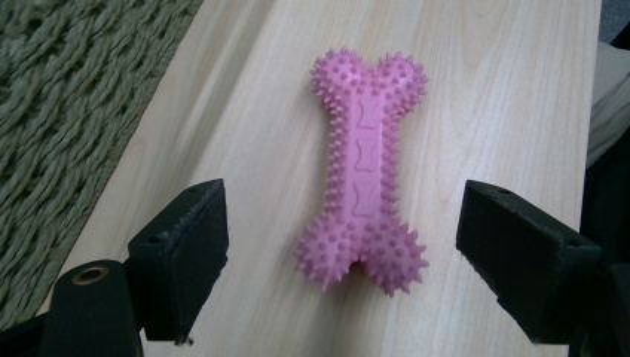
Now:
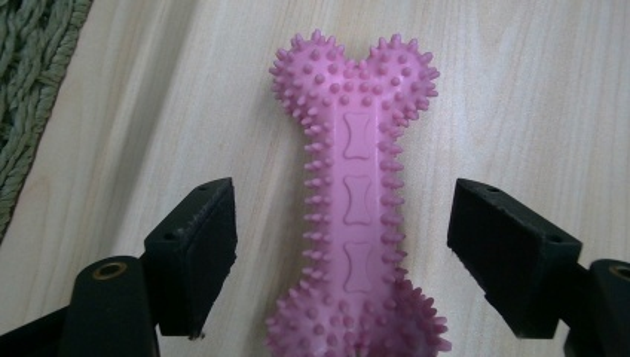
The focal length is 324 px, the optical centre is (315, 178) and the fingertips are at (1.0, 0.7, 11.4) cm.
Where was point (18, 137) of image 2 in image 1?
[134, 106]
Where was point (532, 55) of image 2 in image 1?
[503, 76]
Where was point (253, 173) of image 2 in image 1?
[290, 145]
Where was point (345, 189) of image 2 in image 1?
[357, 147]
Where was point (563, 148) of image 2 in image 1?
[527, 144]
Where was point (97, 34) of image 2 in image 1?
[189, 47]
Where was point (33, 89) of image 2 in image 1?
[147, 78]
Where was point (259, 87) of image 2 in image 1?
[299, 87]
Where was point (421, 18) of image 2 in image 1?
[420, 47]
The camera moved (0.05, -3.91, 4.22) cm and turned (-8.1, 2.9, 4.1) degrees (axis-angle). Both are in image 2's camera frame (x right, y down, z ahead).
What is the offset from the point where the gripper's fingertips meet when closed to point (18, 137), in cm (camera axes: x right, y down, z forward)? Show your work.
Same point in image 1: (134, 106)
Lens distortion: small
With the camera's turn undone = (134, 106) rotated by (8.1, -2.9, -4.1) degrees = (97, 68)
Parallax in x = 97 − 18 = 79 px
Pixels from centre = 97 − 315 = -218 px
Depth = (focal length × move right − pixels from centre × move ahead) / parallax = (324 × 0.05 − (-218) × 4.22) / 79 = (16.2 − (-919.96)) / 79 = 936.16 / 79 = 11.9 cm
Right of the camera = (x − centre x) × depth / focal length = (18 − 315) × 11.9 / 324 = -10.9 cm
Down from the camera = (y − centre y) × depth / focal length = (137 − 178) × 11.9 / 324 = -1.5 cm
Offset = (right, down, depth) − fingertips = (-10.9, -1.5, 11.9) − (1.0, 0.7, 11.4) = (-11.9, -2.2, 0.5) cm
Is that point where the fingertips would close? no
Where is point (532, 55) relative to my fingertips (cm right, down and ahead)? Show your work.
Same point in image 1: (503, 76)
Lens distortion: small
With the camera's turn undone = (503, 76) rotated by (8.1, -2.9, -4.1) degrees = (482, 13)
Parallax in x = 482 − 532 = -50 px
Pixels from centre = 482 − 315 = 167 px
Depth = (focal length × move right − pixels from centre × move ahead) / parallax = (324 × 0.05 − 167 × 4.22) / (-50) = (16.2 − 704.74) / (-50) = -688.54 / (-50) = 13.8 cm
Right of the camera ≈ 9.4 cm
Down from the camera ≈ -5.3 cm
Offset = (right, down, depth) − fingertips = (9.4, -5.3, 13.8) − (1.0, 0.7, 11.4) = (8.4, -6.0, 2.4) cm
Is that point where the fingertips would close? no
